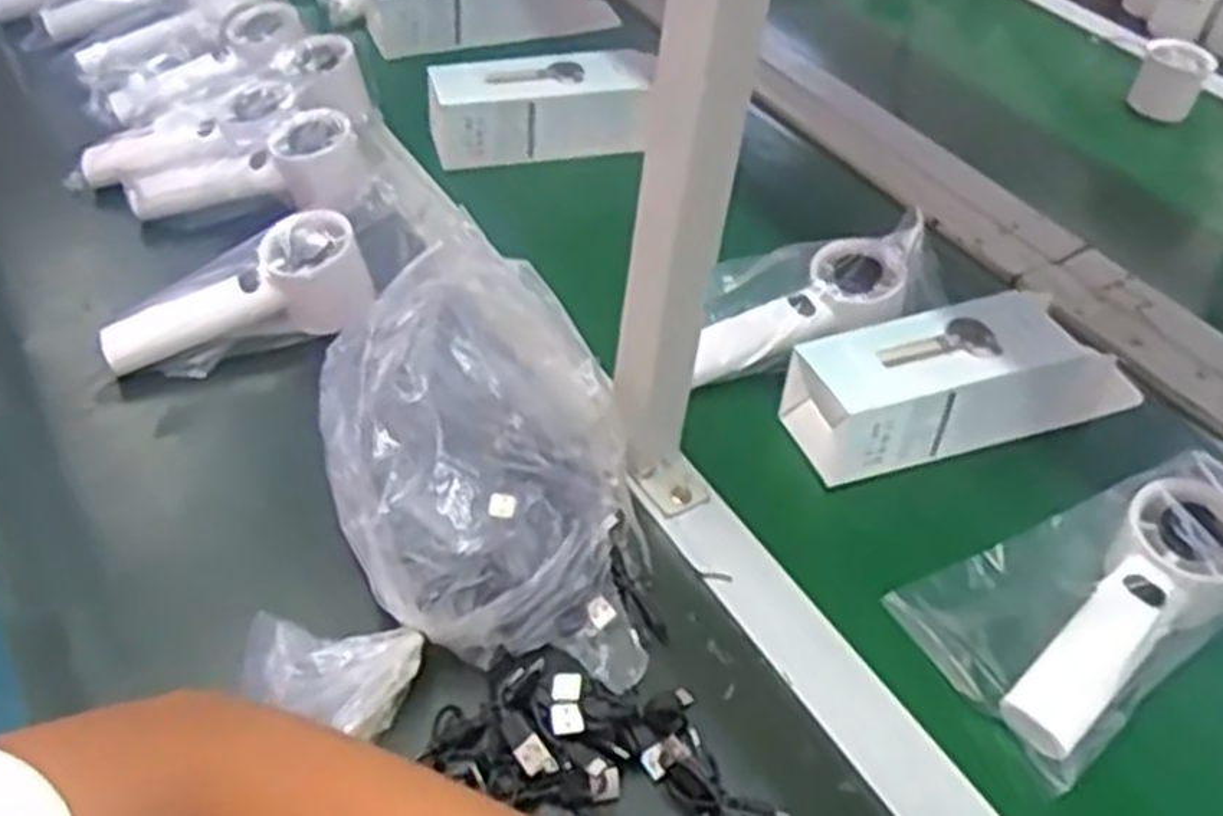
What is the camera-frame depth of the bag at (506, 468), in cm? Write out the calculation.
Edges: (427, 248), (520, 654)
Real size across the view ~ 20.4 cm
Apparent size = sqrt((520 - 427)**2 + (654 - 248)**2) = 417 px
Focal length ~ 1090 px
Depth = focal length * real size / apparent size = 1090 * 20.4 / 417 = 53.3 cm
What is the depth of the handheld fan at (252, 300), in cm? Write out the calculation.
Edges: (111, 372), (359, 248)
Real size across the view ~ 16.9 cm
Apparent size = sqrt((359 - 111)**2 + (372 - 248)**2) = 277 px
Depth = focal length * real size / apparent size = 1090 * 16.9 / 277 = 66.5 cm
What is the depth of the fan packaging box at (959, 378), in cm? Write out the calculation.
Edges: (792, 438), (1113, 355)
Real size across the view ~ 19.7 cm
Apparent size = sqrt((1113 - 792)**2 + (438 - 355)**2) = 332 px
Depth = focal length * real size / apparent size = 1090 * 19.7 / 332 = 64.7 cm
